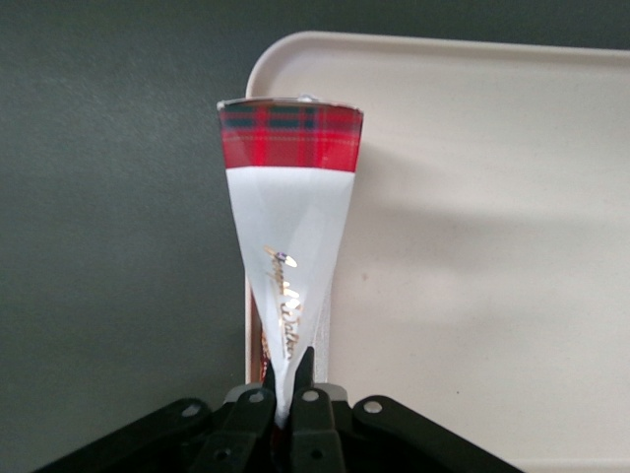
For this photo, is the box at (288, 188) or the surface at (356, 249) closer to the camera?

box at (288, 188)

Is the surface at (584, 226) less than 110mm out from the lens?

nope

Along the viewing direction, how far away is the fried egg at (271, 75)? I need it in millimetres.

not in view

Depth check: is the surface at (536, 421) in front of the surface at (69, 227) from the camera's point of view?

nope

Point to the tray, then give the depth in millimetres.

(472, 247), 226mm

